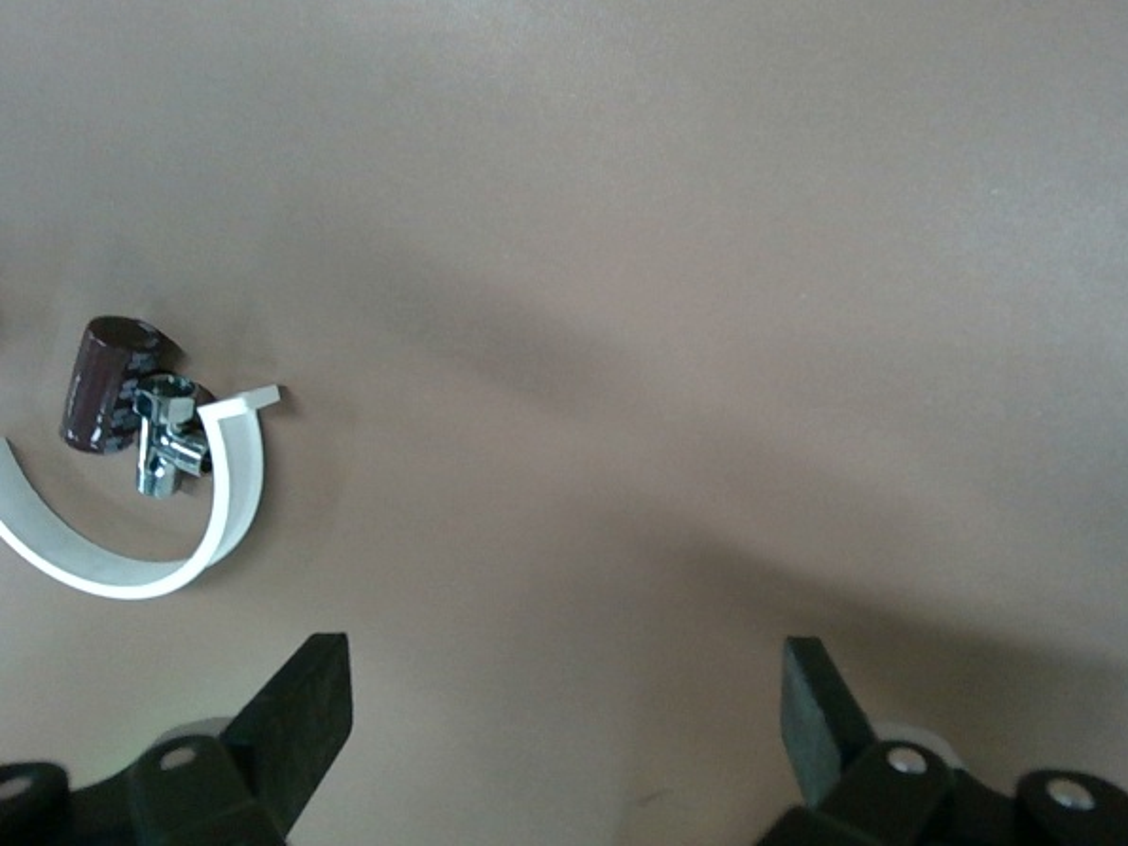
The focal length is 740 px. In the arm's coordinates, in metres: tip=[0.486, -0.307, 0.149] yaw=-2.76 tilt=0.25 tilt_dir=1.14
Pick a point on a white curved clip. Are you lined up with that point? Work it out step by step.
White curved clip: at (35, 532)
Where the gripper would land: (653, 453)
Offset right in the image ≈ -0.321 m
Offset up in the image ≈ -0.056 m
Image right, in the arm's axes = (cos(yaw), sin(yaw)) = (cos(-2.76), sin(-2.76)) = (-0.928, -0.372)
Image up, in the arm's axes = (-sin(yaw), cos(yaw)) = (0.372, -0.928)
Move = offset right × image right + offset up × image up = -0.321 × (-0.928, -0.372) + (-0.056) × (0.372, -0.928) = (0.277, 0.171) m
Goal = tip + move = (0.486, -0.307) + (0.277, 0.171) = (0.763, -0.136) m
Distance to move = √(0.277² + 0.171²) = 0.326 m
Lined up (within 0.02 m)? 0.326 ≥ 0.02, so no
